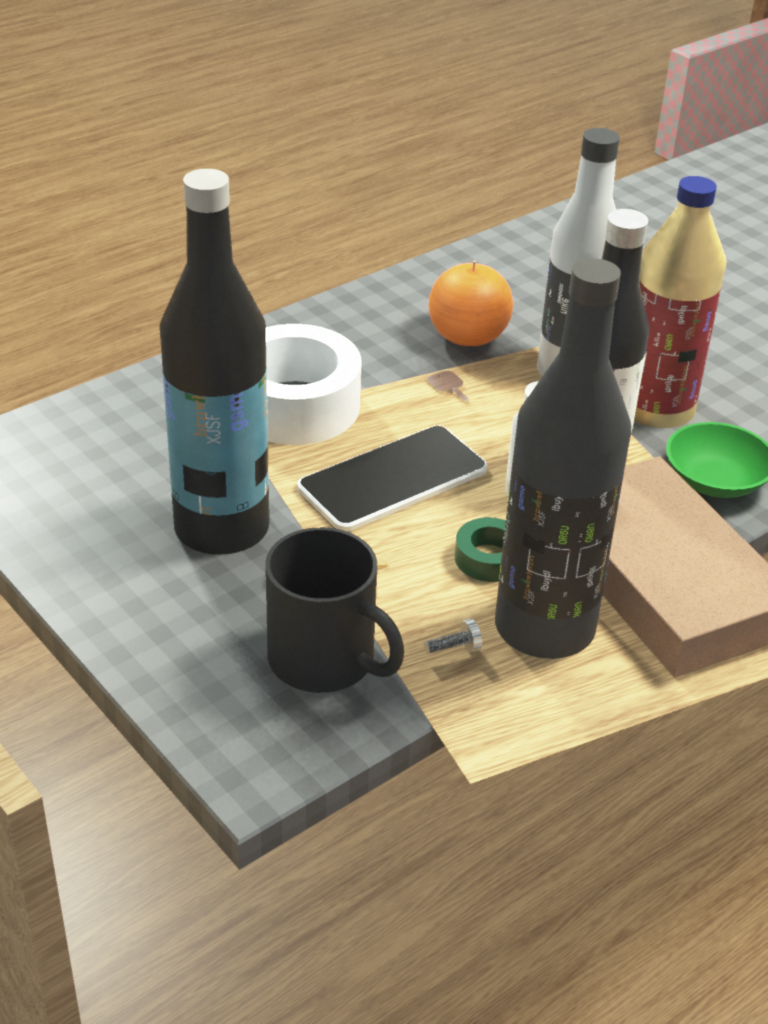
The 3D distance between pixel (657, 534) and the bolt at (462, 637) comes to 18.0 cm.
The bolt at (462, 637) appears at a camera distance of 107.4 cm.
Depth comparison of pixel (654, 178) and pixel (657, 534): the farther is pixel (654, 178).
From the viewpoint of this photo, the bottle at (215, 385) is 105.5 cm away.
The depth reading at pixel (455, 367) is 136.7 cm.
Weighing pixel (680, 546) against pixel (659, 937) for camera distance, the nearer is pixel (680, 546).
